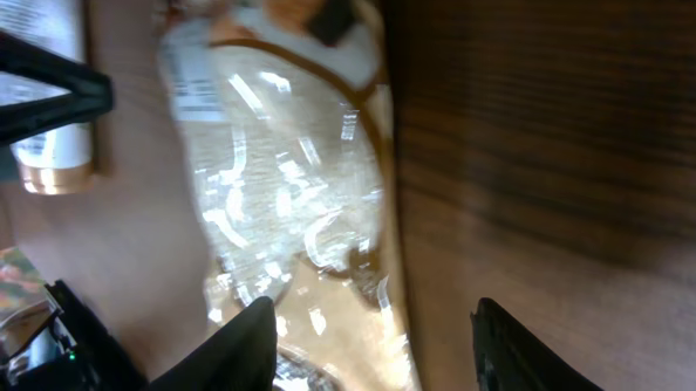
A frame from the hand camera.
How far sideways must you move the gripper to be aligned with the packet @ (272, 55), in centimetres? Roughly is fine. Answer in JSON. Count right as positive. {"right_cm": -3}
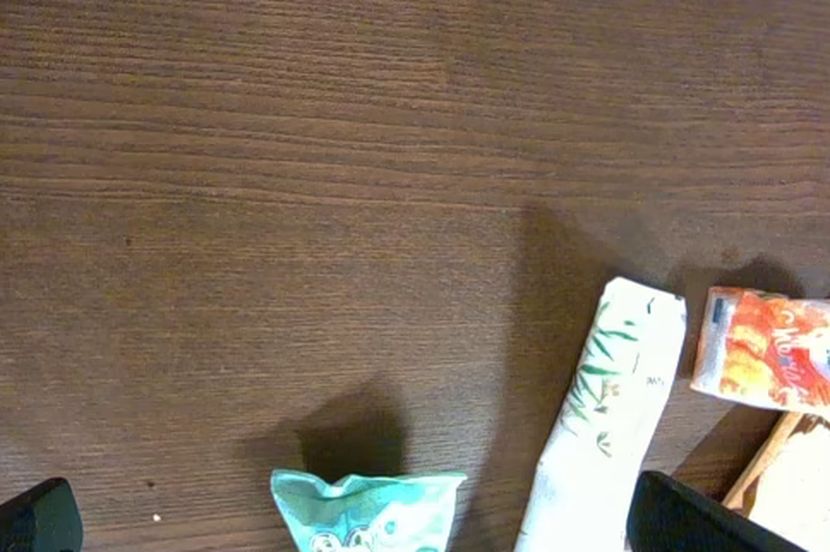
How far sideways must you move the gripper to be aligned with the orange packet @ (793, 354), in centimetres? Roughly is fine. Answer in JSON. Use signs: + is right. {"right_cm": 20}
